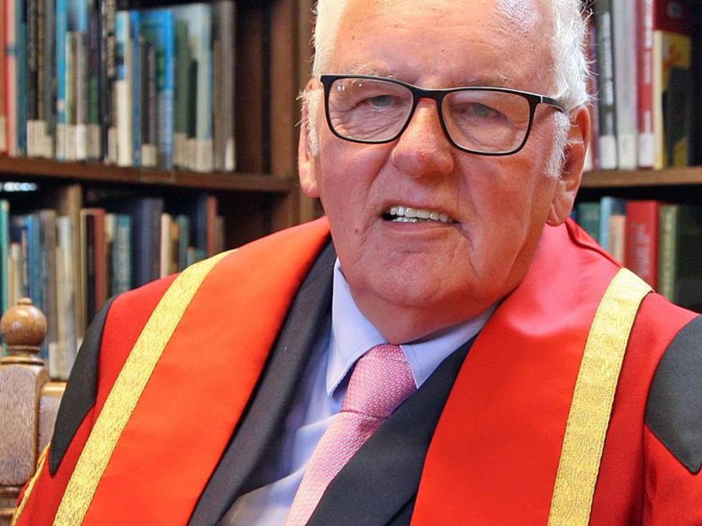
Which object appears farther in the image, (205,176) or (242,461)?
(205,176)

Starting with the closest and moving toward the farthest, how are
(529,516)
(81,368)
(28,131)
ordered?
1. (529,516)
2. (81,368)
3. (28,131)

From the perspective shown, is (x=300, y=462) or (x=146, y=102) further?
(x=146, y=102)

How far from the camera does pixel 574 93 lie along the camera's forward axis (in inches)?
62.8

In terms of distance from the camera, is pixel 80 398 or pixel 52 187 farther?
pixel 52 187

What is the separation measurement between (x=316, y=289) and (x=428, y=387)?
0.74 ft

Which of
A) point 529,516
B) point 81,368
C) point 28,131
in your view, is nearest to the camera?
point 529,516

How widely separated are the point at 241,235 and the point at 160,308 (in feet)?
6.41

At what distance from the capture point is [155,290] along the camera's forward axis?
1.75m

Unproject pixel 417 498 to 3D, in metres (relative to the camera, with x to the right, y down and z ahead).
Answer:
(0.06, 0.21, 1.43)

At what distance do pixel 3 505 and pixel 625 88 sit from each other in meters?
1.48

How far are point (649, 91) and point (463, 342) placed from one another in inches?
66.2

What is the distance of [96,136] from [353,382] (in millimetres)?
1803

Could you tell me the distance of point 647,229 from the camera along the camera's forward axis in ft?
10.2

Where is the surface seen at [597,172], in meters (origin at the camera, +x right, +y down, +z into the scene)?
(0.47, -0.17, 3.16)

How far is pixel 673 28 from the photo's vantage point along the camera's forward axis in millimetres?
3167

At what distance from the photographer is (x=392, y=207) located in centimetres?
152

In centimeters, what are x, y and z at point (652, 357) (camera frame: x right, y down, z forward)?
(27, 8, 147)

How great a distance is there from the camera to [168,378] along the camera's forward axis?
1.63 meters

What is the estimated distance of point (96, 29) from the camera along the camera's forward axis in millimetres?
3259

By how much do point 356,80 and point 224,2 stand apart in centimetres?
202

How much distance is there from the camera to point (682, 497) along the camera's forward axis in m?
1.34

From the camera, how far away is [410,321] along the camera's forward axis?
5.13 feet
